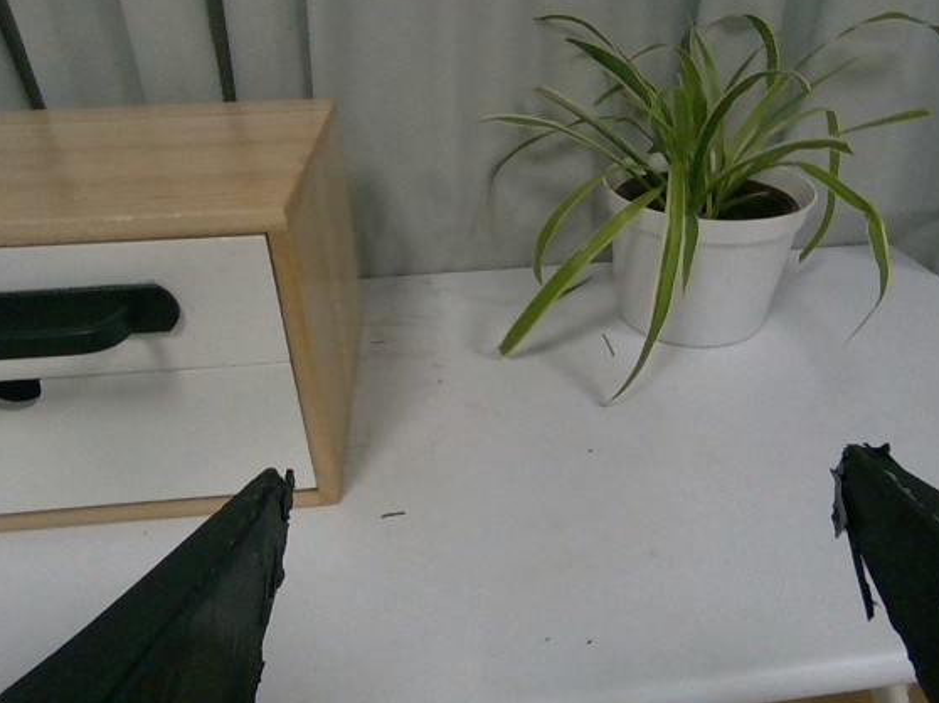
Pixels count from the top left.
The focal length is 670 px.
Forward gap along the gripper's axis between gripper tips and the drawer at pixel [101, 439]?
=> About 23.6 centimeters.
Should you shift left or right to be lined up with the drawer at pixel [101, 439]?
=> Left.
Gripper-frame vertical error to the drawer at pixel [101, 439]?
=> Down by 19.5 centimeters.
